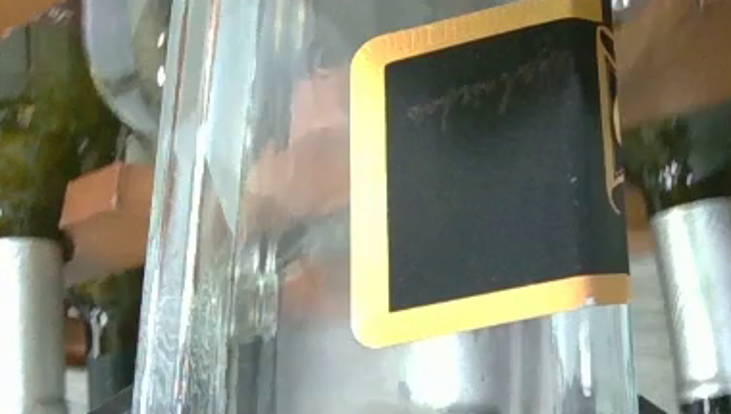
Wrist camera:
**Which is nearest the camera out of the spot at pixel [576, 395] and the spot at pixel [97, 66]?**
the spot at pixel [576, 395]

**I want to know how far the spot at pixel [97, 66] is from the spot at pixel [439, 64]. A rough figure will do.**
about 14 centimetres

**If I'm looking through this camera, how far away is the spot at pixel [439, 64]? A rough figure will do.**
about 11 centimetres

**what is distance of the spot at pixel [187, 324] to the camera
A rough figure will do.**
about 11 centimetres

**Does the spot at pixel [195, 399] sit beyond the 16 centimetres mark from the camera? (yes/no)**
no

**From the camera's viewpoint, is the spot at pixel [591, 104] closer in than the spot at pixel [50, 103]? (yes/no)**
yes

